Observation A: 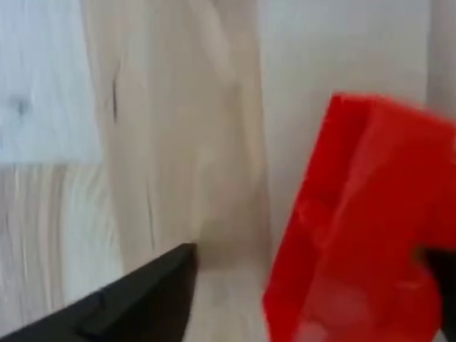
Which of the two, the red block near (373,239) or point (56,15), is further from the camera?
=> point (56,15)
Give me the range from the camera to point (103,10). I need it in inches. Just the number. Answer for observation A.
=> 3.9
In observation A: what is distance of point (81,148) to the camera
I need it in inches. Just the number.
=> 4.2
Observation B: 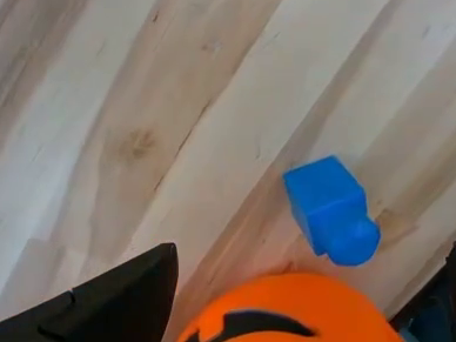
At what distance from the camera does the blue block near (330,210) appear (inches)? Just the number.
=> 6.9
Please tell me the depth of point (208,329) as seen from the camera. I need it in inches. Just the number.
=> 8.0
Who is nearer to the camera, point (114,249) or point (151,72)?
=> point (151,72)
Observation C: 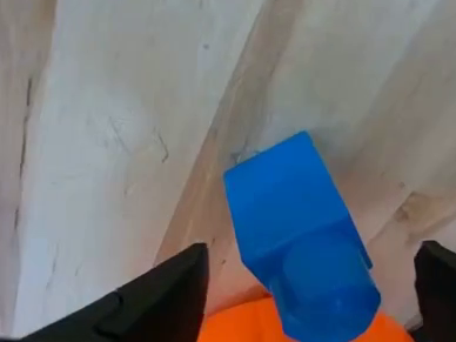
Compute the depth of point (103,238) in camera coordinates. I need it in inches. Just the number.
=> 5.4
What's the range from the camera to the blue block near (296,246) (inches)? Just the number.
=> 3.7
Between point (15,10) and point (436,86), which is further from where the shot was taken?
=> point (436,86)
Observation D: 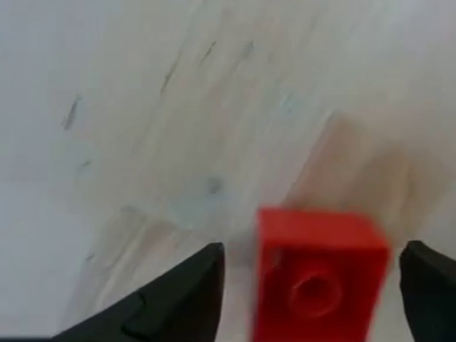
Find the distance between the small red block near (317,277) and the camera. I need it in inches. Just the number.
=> 3.6
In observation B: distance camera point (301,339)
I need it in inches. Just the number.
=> 6.9
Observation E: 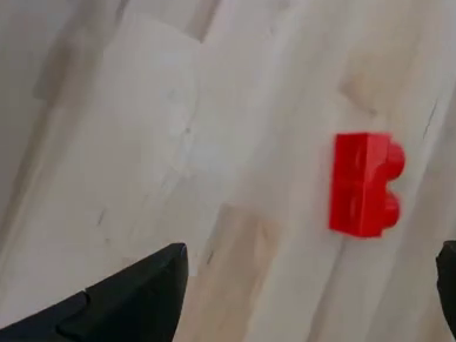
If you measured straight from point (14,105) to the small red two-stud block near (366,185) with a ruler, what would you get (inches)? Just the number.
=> 7.4
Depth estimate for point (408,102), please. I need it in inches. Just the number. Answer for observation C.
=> 4.8
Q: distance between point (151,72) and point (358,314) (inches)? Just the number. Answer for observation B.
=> 6.5
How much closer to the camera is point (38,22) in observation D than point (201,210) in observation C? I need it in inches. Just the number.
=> 1.7
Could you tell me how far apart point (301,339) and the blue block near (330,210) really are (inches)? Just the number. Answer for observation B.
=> 2.5
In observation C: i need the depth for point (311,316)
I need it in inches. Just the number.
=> 3.5
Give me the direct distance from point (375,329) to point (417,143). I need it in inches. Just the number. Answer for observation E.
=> 5.4
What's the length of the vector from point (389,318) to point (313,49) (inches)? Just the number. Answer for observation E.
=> 7.7
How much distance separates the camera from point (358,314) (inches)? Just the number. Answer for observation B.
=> 7.9
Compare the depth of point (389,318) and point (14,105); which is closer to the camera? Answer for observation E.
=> point (14,105)
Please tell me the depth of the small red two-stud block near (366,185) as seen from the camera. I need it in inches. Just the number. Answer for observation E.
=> 8.4
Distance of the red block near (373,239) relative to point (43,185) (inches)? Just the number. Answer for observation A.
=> 3.5
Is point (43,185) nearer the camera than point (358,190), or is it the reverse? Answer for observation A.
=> point (358,190)
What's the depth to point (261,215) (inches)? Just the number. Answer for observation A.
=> 4.2
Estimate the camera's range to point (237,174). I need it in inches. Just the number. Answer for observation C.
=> 4.8
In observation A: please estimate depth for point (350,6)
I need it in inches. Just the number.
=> 3.7
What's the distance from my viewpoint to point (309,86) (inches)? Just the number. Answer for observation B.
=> 7.4
